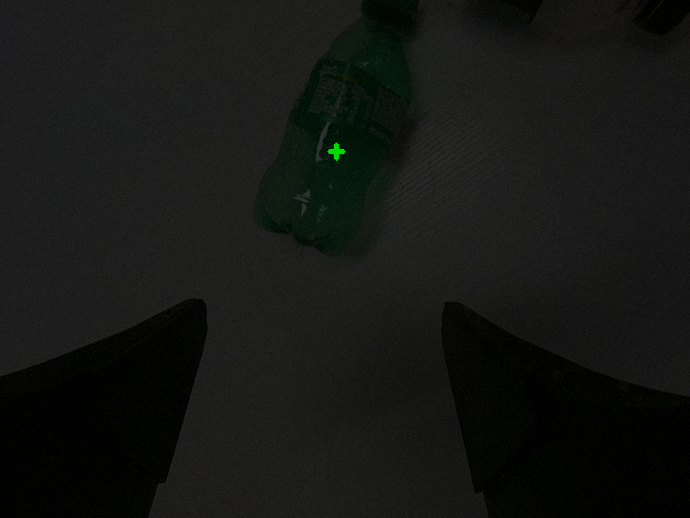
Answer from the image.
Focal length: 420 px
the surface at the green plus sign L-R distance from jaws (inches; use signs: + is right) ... +0.2
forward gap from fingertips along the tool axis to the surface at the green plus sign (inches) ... 4.1
